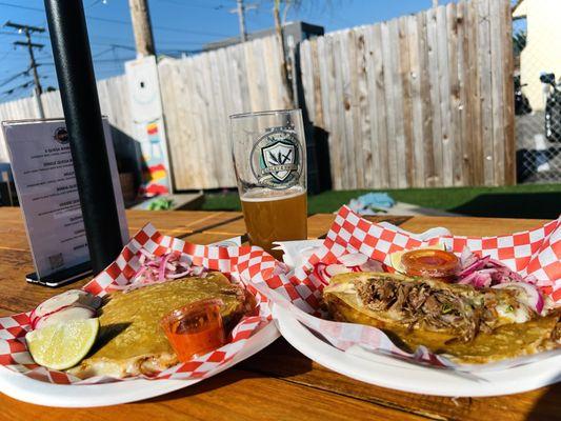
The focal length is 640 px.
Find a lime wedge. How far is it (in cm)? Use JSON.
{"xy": [62, 343], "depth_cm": 47.2}
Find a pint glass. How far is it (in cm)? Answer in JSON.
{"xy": [271, 175], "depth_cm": 63.1}
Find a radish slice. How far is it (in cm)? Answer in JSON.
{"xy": [67, 302], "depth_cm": 53.3}
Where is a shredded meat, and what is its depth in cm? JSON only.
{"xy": [422, 305], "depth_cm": 49.2}
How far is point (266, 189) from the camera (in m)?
0.644
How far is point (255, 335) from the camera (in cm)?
46.2
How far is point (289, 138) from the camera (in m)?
0.633
